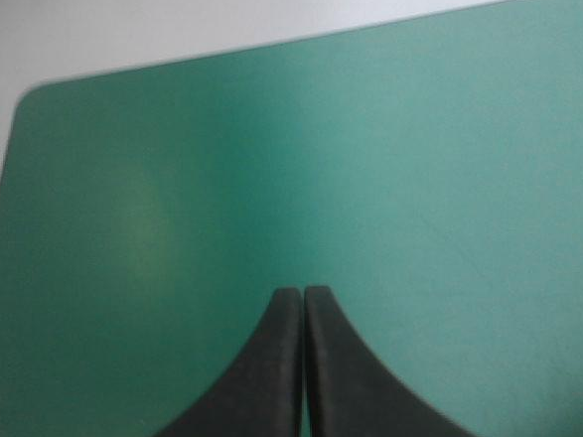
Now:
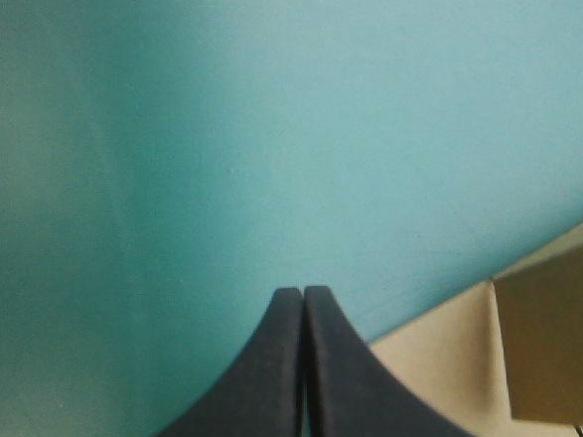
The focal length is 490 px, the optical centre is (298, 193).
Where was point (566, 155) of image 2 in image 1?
[571, 192]
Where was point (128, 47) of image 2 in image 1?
[189, 141]
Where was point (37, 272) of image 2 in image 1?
[123, 315]
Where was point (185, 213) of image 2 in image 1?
[229, 264]
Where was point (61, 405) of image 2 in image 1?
[138, 418]
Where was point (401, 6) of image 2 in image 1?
[406, 80]
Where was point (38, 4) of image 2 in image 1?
[127, 118]
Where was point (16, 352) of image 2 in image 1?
[108, 376]
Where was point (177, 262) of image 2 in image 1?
[223, 303]
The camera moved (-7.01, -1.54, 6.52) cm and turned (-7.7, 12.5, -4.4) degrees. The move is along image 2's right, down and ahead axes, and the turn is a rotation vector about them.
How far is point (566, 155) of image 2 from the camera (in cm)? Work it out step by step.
Same point in image 1: (571, 192)
Lens distortion: small
Without the rotation = (571, 192) rotated by (7.7, -12.5, 4.4) degrees = (447, 144)
Shift in x = 447 - 566 = -119 px
Pixels from centre = 447 - 298 = 149 px
Depth = (focal length × move right - pixels from centre × move ahead) / shift = (490 × (-7.01) - 149 × 6.52) / (-119) = (-3434.9 - 971.48) / (-119) = -4406.38 / (-119) = 37.0 cm
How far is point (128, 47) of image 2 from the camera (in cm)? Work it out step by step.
Same point in image 1: (189, 141)
Lens distortion: small
Without the rotation = (189, 141) rotated by (7.7, -12.5, 4.4) degrees = (72, 52)
Shift in x = 72 - 128 = -56 px
Pixels from centre = 72 - 298 = -226 px
Depth = (focal length × move right - pixels from centre × move ahead) / shift = (490 × (-7.01) - (-226) × 6.52) / (-56) = (-3434.9 - (-1473.52)) / (-56) = -1961.38 / (-56) = 35.0 cm
